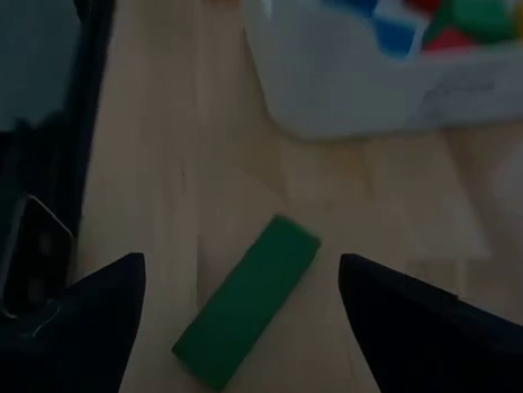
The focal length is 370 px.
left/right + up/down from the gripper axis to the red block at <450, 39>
right 11.9 centimetres, up 7.0 centimetres
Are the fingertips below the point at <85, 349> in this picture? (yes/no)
no
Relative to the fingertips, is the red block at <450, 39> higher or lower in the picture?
higher
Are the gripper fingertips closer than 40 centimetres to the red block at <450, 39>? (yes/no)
yes
